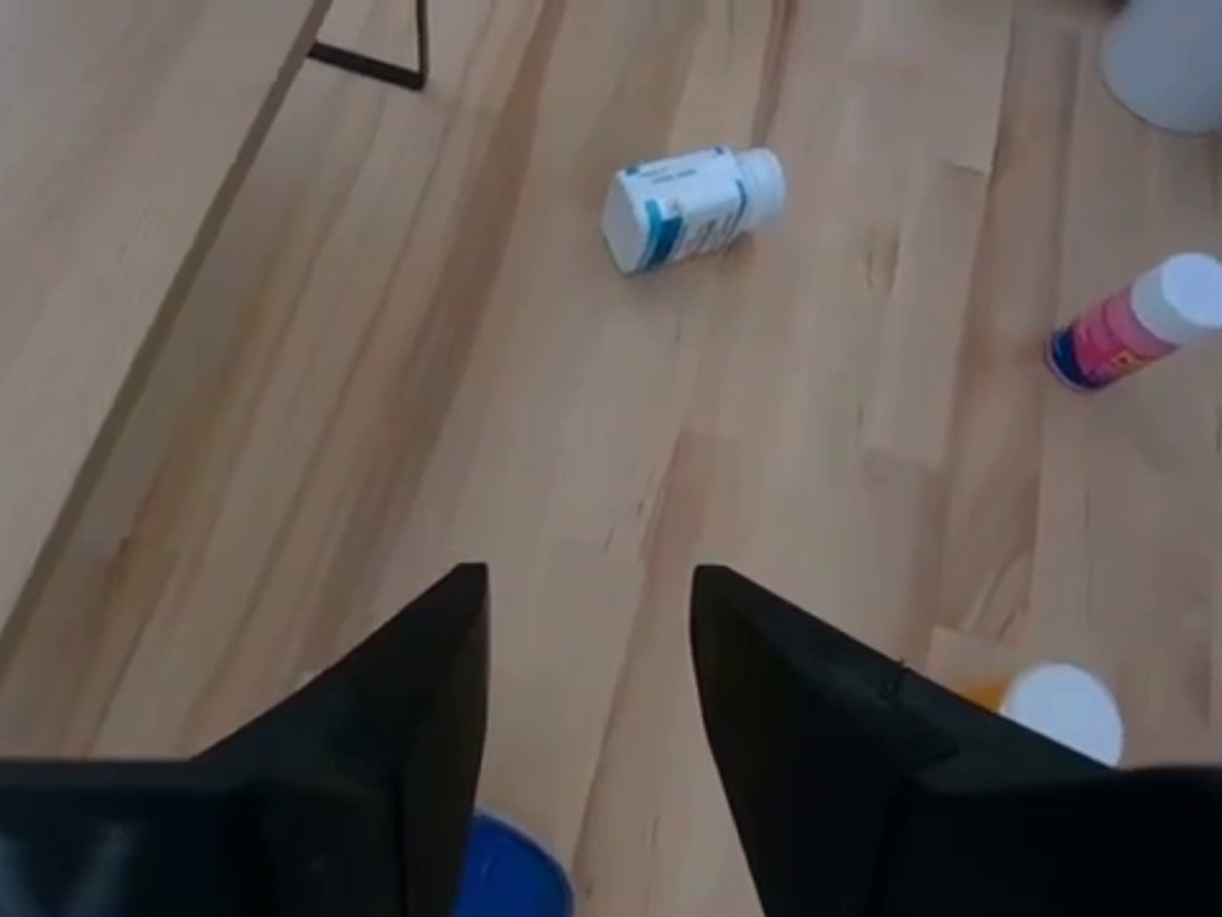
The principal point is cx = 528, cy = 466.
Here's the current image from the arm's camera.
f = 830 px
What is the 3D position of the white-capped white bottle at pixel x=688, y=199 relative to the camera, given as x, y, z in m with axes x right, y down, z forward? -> (0.076, -0.126, 0.388)
